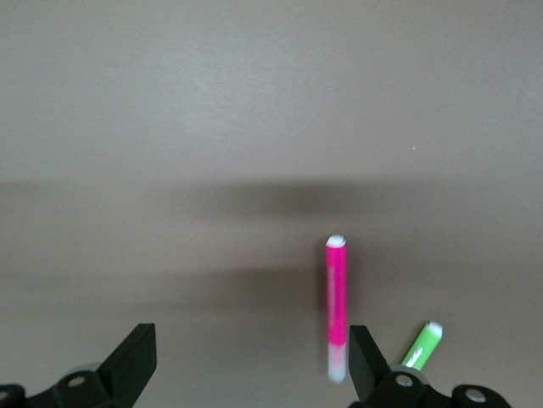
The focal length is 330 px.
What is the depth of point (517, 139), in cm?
26.3
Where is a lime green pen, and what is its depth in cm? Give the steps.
Pixel: (422, 345)
Edges: (415, 340), (432, 352)
Size in the image = √((432 - 415)² + (352 - 340)²) = 21 px
True size ≈ 1.7 cm
Depth = focal length · true size / size in the image = 330 · 1.7 / 21 = 26.7 cm
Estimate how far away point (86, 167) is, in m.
0.259
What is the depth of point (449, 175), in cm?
26.8
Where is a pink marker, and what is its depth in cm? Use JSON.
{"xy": [337, 293], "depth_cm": 28.0}
